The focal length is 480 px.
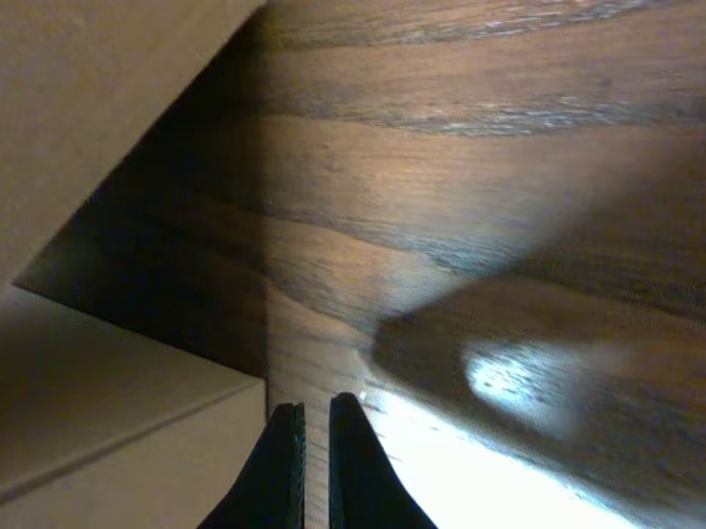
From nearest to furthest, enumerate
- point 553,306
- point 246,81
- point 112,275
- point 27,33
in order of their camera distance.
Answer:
point 27,33, point 553,306, point 246,81, point 112,275

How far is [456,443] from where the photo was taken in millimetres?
101

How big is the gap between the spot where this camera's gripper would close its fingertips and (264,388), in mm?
39

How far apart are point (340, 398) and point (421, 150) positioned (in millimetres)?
51

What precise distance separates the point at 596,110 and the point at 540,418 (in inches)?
2.13

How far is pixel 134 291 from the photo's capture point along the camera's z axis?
0.532 ft

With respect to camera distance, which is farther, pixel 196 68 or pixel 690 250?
pixel 196 68

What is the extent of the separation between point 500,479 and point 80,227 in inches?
6.63

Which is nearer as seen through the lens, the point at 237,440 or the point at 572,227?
the point at 572,227

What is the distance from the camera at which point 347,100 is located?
104mm

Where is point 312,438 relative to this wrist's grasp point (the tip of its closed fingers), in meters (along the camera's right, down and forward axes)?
(-0.001, 0.011, 0.029)

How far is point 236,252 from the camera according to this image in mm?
130

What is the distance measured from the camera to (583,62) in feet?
0.260

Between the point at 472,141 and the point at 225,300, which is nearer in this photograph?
the point at 472,141

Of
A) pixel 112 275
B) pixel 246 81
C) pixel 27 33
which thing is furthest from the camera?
pixel 112 275

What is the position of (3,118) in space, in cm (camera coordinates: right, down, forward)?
(-5.1, -2.1, 6.4)

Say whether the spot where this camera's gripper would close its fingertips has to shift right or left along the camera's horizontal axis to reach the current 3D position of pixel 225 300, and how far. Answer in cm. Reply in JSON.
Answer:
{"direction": "left", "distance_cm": 2.7}

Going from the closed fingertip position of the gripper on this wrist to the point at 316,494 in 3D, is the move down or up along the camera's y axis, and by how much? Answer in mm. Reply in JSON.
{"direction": "down", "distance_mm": 26}

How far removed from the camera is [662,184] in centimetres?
7.6

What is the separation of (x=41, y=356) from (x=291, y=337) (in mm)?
76

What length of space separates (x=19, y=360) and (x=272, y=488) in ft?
0.352

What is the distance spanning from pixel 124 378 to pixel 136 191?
0.064 meters

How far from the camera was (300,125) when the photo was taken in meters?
0.112

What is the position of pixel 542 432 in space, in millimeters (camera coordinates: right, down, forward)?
(34, 31, 91)

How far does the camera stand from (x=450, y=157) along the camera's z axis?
9.3 centimetres

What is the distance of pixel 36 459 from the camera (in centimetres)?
8.1

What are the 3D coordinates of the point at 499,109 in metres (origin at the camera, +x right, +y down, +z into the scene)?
(0.026, -0.028, 0.087)
